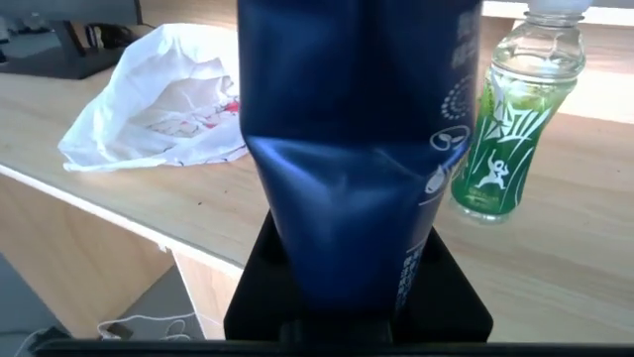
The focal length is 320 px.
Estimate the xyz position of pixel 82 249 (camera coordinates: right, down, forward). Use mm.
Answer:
(-776, 238, 1077)

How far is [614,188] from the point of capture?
1.256ft

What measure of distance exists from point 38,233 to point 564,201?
1243 millimetres

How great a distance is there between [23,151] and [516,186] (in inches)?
25.15

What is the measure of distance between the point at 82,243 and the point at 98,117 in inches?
33.12

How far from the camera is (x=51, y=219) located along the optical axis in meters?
0.965

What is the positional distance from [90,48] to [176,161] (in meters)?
0.709

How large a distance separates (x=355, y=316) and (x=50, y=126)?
2.153 ft

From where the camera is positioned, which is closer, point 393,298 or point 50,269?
point 393,298

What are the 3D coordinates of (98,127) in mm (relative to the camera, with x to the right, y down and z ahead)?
(-293, -68, 437)

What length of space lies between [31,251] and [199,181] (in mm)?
902

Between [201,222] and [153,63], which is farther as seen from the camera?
[153,63]

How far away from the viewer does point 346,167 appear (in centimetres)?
5.2

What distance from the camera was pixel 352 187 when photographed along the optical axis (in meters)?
0.053

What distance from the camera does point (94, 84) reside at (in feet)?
2.218

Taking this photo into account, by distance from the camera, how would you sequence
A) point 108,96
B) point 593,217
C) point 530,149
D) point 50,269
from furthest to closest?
point 50,269 > point 108,96 > point 593,217 > point 530,149

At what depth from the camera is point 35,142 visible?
19.37 inches

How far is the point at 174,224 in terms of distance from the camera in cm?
34.4

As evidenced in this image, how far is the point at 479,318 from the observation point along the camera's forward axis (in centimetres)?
6.7

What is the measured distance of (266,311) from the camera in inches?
2.70

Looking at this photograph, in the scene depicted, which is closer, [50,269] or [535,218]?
[535,218]

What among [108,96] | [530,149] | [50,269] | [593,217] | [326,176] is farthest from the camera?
[50,269]

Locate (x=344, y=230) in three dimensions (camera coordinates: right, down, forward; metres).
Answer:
(0.005, 0.009, 0.057)
